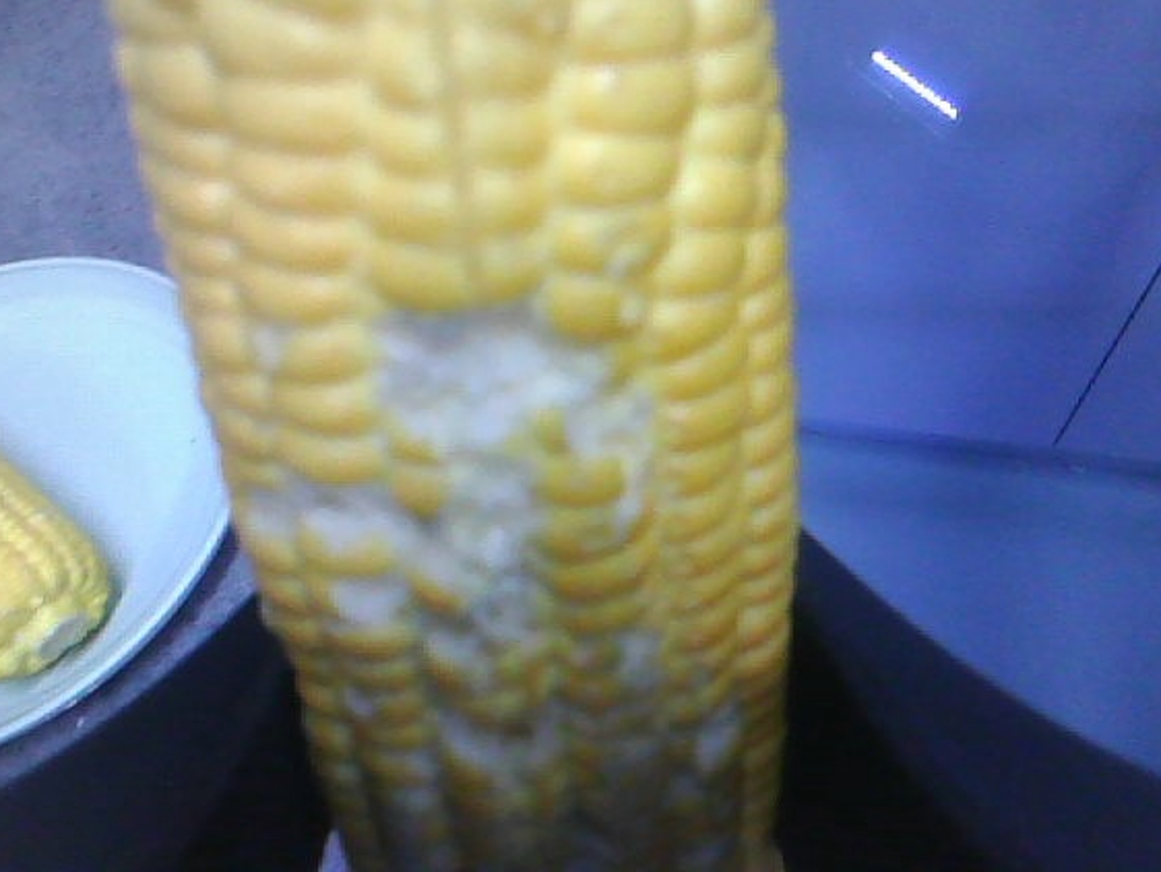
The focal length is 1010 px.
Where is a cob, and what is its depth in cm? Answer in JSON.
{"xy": [457, 127], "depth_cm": 6.4}
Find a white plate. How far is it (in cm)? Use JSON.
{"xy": [58, 356], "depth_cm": 40.2}
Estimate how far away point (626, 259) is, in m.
0.07
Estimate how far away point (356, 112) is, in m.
0.06
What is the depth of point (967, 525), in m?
1.02
